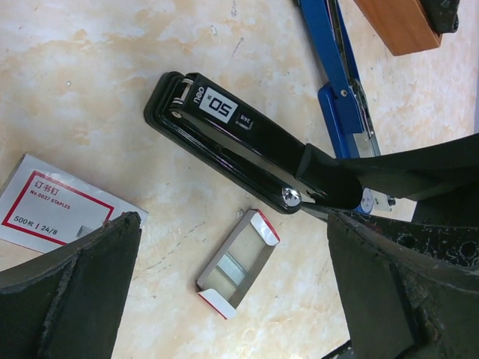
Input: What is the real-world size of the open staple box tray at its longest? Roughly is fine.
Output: close to 3 in
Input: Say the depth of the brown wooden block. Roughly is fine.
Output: Somewhere near 13 in.
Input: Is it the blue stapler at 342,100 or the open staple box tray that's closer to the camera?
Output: That's the open staple box tray.
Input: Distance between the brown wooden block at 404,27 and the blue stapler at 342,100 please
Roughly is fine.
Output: Estimated: 5 in.
